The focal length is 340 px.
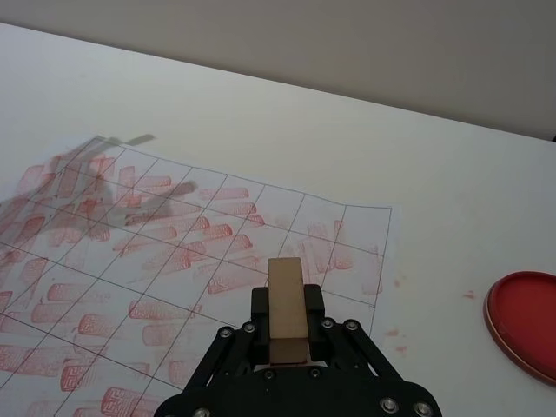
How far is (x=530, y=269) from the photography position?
0.732ft

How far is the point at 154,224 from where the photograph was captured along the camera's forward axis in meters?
0.236

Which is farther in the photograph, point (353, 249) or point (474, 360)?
point (353, 249)

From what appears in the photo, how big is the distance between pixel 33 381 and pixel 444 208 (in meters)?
0.275

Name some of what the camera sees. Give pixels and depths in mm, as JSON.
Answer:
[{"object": "stamp", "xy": [287, 296], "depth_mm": 159}, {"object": "red disc", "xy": [527, 326], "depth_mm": 186}]

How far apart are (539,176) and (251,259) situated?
0.251m

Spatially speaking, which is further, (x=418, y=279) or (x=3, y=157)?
(x=3, y=157)

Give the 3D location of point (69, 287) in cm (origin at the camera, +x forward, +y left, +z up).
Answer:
(20.2, 12.5, -4.7)

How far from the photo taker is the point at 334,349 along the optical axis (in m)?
0.134

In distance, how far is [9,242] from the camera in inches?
8.77

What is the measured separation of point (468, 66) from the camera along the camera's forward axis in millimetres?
328

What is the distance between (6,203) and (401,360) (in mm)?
284

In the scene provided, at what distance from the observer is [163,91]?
34.9cm

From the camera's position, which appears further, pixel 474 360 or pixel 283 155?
pixel 283 155

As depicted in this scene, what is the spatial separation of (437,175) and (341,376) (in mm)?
218

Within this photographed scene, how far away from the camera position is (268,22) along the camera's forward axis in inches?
14.69

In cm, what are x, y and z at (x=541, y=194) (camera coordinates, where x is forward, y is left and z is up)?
(26.9, -20.9, 1.2)

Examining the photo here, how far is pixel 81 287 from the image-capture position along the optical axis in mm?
202
